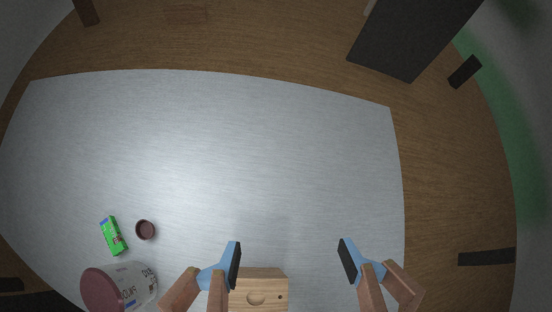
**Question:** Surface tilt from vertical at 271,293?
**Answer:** Roughly 90 degrees.

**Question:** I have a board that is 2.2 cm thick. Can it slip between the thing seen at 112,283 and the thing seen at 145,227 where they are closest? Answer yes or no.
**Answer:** Yes.

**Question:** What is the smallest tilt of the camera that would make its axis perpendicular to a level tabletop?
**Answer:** Roughly 23 degrees.

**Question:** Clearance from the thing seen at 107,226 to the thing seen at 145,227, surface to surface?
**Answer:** Roughly 3.4 cm.

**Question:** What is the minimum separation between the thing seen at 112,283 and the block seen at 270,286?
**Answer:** Roughly 11.5 cm.

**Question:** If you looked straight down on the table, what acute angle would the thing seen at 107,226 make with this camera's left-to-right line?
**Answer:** Roughly 53 degrees.

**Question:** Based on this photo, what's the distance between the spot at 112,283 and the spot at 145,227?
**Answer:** Roughly 12.4 cm.

